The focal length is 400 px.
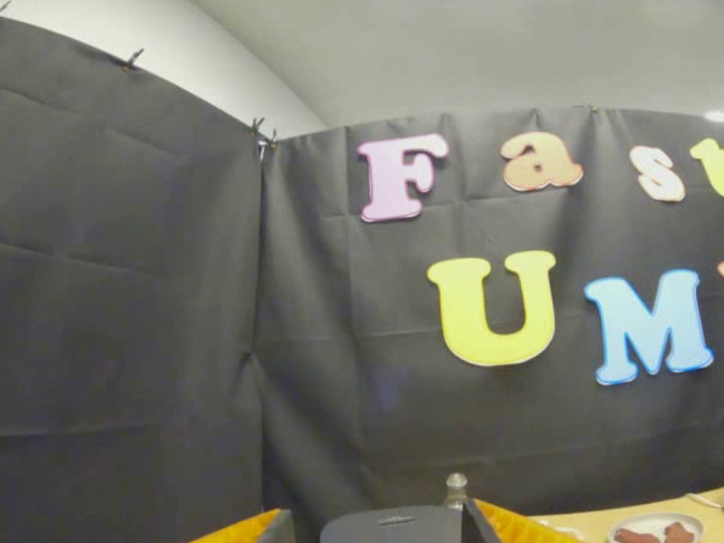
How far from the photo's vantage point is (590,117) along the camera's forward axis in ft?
3.698

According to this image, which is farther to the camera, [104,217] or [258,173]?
[258,173]

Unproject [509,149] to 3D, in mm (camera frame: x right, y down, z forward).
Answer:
(470, -466, 1153)

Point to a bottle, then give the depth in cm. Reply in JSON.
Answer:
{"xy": [456, 490], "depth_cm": 64.2}

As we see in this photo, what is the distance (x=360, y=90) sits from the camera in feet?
9.157

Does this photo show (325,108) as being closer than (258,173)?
No

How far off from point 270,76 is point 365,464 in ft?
9.093

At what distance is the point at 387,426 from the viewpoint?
3.127 ft

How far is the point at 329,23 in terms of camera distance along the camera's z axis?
205.5 cm

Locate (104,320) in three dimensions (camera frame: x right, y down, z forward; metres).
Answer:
(-0.580, 0.105, 0.726)

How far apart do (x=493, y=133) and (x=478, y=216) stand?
15.43 inches

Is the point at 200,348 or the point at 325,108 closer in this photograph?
the point at 200,348

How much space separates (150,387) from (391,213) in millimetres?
873

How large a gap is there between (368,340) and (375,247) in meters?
0.312

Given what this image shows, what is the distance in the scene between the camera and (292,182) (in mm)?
1337

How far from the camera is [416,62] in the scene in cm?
241.1

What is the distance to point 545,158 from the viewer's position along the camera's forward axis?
43.77 inches

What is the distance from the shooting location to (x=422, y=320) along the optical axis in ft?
3.365
